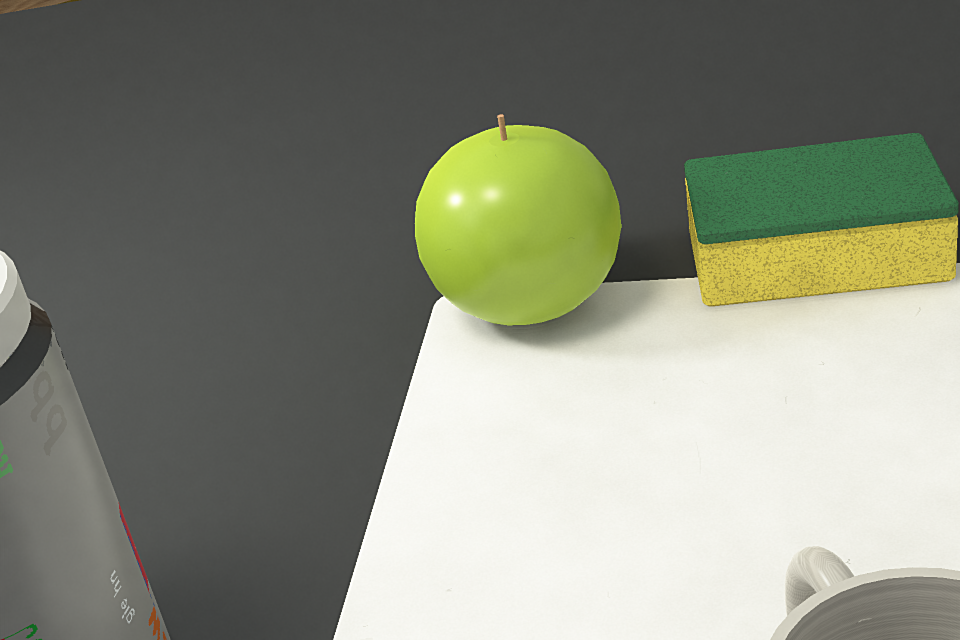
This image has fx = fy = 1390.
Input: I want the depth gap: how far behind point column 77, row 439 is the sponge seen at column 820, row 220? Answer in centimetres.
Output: around 16.4 cm
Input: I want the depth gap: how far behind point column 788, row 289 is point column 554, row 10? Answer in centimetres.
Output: around 32.2 cm
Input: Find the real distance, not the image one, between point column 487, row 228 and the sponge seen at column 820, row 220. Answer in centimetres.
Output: around 13.1 cm
